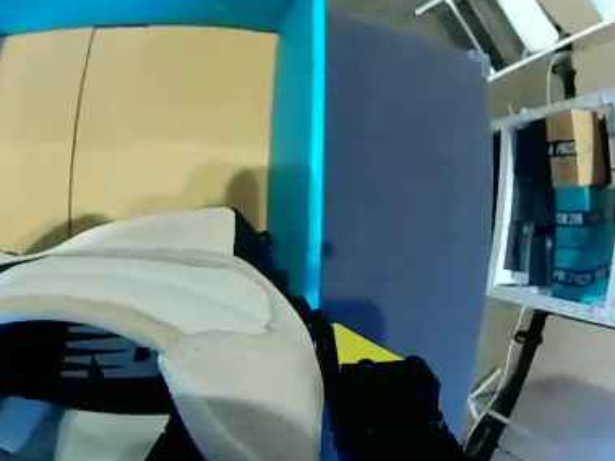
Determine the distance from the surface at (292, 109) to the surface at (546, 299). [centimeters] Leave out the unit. 124.2
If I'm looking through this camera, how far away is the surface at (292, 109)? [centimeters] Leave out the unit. 26.1
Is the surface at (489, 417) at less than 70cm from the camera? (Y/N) N
